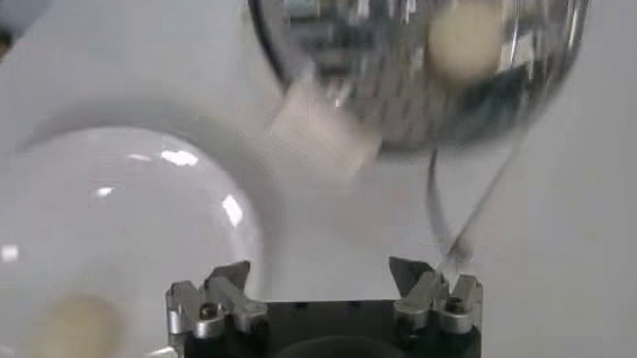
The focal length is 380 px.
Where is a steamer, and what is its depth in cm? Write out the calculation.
Position in the image: (540, 74)
Edge pixels: (269, 61), (574, 61)
Size in the image = 574 − 269 = 305 px
Physical size ≈ 26.7 cm
Distance = focal length × physical size ÷ size in the image = 380 × 26.7 ÷ 305 = 33.3 cm
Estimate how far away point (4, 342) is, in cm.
40.7
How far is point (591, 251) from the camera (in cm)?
61.6
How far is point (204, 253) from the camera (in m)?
0.461
